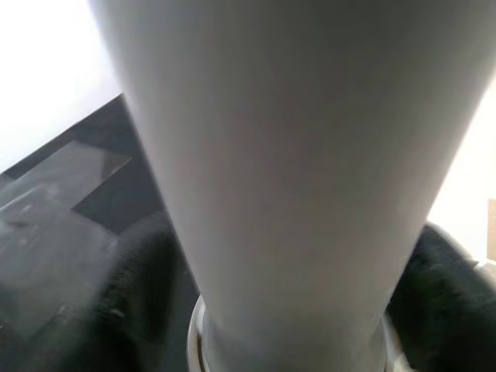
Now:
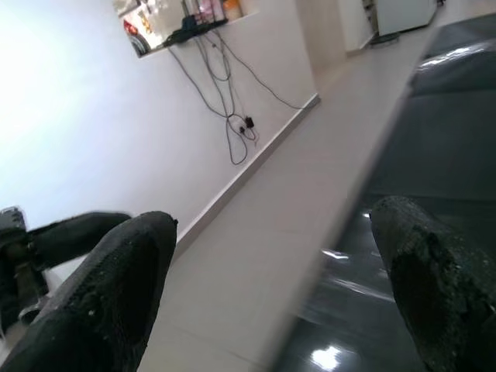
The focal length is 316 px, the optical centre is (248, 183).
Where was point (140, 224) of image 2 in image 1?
on the gripper
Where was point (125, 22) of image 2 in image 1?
out of view
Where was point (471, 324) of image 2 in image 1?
on the gripper
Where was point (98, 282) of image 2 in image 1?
on the gripper
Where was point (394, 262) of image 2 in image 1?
on the gripper
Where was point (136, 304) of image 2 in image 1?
on the gripper
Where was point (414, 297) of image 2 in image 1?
on the gripper
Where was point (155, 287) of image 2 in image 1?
on the gripper
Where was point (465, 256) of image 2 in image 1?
on the gripper
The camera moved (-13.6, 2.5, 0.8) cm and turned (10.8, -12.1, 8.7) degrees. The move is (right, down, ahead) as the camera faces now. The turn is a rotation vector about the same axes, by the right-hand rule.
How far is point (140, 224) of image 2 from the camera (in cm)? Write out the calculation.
Match in image 1: it moves with the camera, so can't triangulate
Depth ≈ 8.3 cm
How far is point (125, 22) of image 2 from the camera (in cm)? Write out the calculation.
Match in image 1: out of view, so can't triangulate
Depth ≈ 103.8 cm
